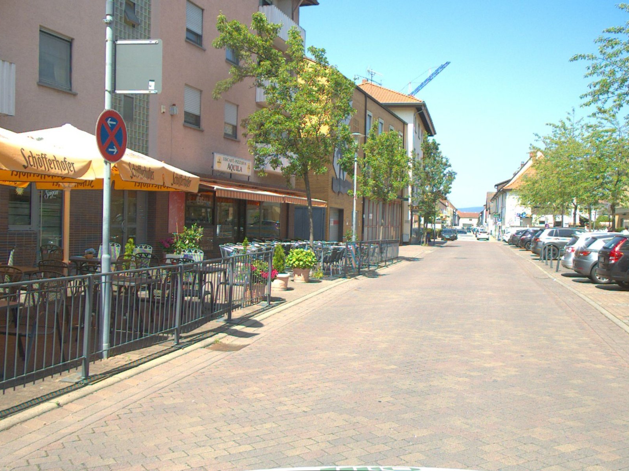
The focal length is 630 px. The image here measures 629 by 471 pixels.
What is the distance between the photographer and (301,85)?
17.1 meters

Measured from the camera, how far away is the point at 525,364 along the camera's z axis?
7.57 metres

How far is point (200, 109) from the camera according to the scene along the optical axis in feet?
76.5

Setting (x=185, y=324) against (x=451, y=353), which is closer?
(x=451, y=353)

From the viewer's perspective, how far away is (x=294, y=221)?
37.1 m

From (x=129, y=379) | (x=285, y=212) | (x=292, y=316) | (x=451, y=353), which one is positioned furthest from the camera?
(x=285, y=212)

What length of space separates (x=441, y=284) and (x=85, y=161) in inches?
445

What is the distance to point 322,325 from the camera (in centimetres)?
1036

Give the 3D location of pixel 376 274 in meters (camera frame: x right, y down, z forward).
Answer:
(2.08, 1.24, 21.15)

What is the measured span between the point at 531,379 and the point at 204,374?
3.57m

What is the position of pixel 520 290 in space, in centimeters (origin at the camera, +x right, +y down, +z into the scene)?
(527, 134, 1611)

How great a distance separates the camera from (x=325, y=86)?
18218 millimetres

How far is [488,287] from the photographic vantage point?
53.9 ft

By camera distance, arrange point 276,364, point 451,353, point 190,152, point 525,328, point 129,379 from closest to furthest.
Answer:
point 129,379 → point 276,364 → point 451,353 → point 525,328 → point 190,152

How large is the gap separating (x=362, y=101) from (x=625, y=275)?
28246 millimetres

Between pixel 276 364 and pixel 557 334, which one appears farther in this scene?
pixel 557 334

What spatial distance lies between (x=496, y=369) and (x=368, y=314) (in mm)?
4291

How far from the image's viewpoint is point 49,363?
23.1 feet

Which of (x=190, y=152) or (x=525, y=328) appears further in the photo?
(x=190, y=152)

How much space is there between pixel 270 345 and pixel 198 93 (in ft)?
53.5

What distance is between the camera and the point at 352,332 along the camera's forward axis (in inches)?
376

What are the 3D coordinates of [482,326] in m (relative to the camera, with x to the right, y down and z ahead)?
(2.74, 1.42, 10.26)

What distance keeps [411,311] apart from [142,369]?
19.1 ft
